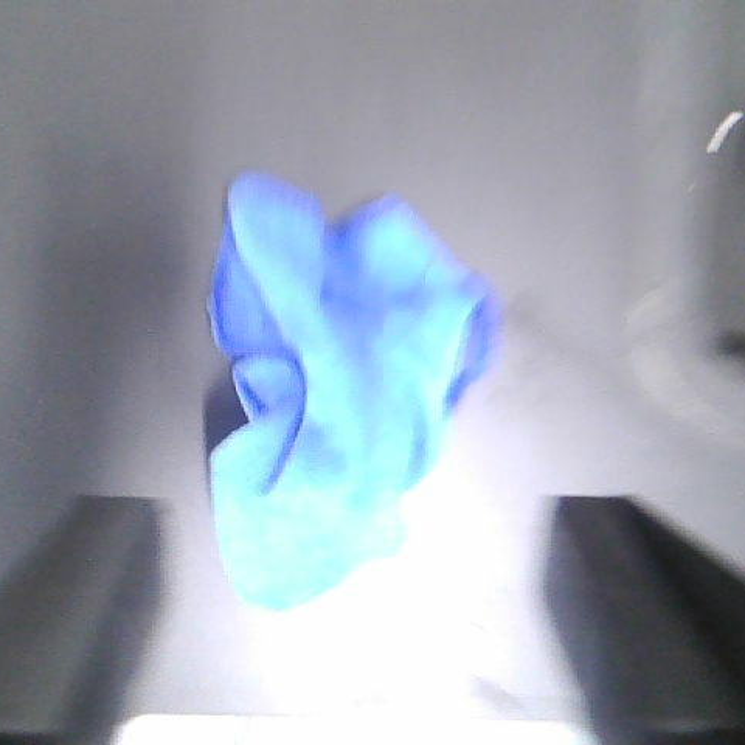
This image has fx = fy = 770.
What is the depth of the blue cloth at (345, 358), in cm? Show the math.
Physical span ≈ 14.9 cm
Edge pixels: (305, 601), (371, 204)
Span in pixels = sqrt((371 - 305)^2 + (601 - 204)^2) = 402 px
Distance = focal length * physical span / span in pixels = 770 * 14.9 / 402 = 28.5 cm
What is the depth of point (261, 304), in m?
0.283
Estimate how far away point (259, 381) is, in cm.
27.4
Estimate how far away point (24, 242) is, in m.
0.281
